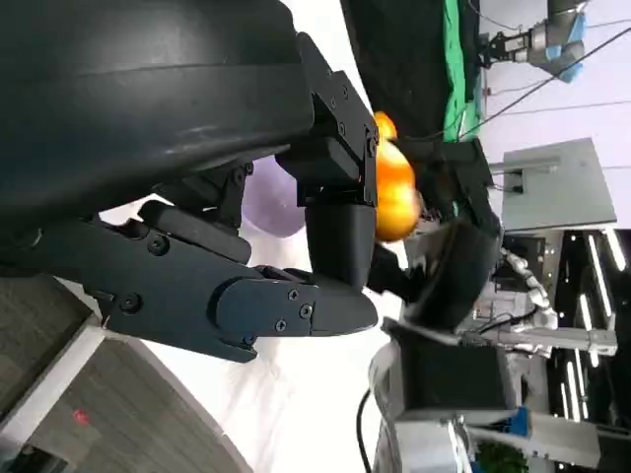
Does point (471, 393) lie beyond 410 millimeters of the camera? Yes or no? no
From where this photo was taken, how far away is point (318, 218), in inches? Somewhere near 5.9 inches.
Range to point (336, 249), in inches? I'd say 5.7 inches.
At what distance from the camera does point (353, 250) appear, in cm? About 14.5 centimeters from the camera.
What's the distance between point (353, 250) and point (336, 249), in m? Around 0.006 meters.
